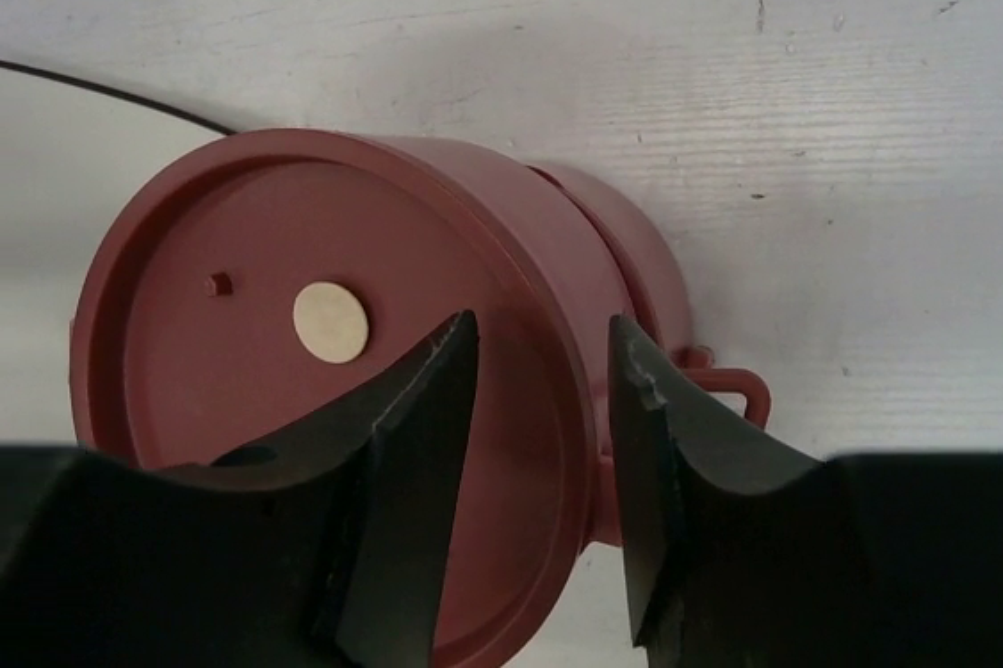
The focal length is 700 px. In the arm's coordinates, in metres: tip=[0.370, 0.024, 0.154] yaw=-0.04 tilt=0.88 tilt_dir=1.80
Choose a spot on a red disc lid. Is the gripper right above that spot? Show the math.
Red disc lid: pixel (191, 364)
Where the gripper would land: (541, 328)
Error right in the picture ≈ -0.103 m
Error up in the picture ≈ -0.017 m
Picture right, in the arm's axes = (cos(yaw), sin(yaw)) = (cos(-0.04), sin(-0.04)) = (0.999, -0.040)
Picture up, in the arm's axes = (-sin(yaw), cos(yaw)) = (0.040, 0.999)
Move = error right × picture right + error up × picture up = -0.103 × (0.999, -0.040) + (-0.017) × (0.040, 0.999) = (-0.104, -0.013) m
Target = tip + move = (0.370, 0.024) + (-0.104, -0.013) = (0.266, 0.011) m
Distance to move = √((-0.104)² + (-0.013)²) = 0.105 m
Lined up (within 0.02 m)? 0.105 ≥ 0.02, so no
